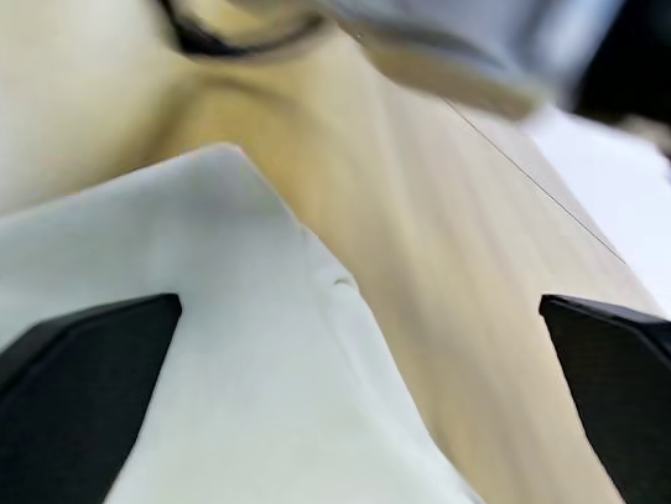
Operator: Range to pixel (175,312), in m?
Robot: 0.096
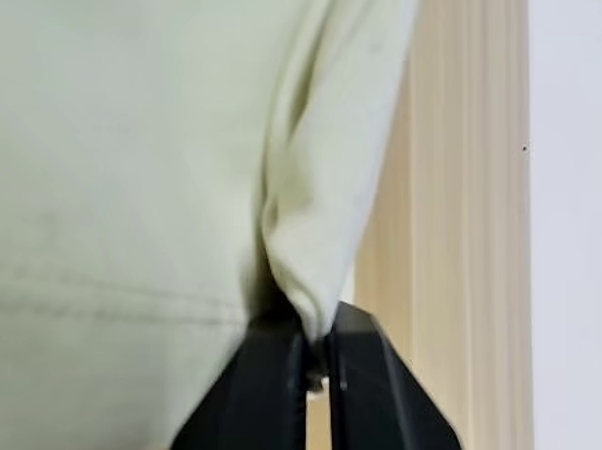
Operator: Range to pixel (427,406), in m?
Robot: 0.060
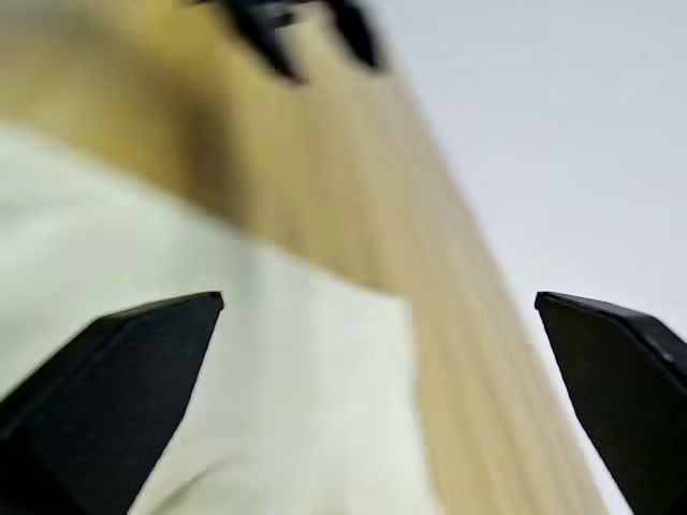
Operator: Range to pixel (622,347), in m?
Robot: 0.063
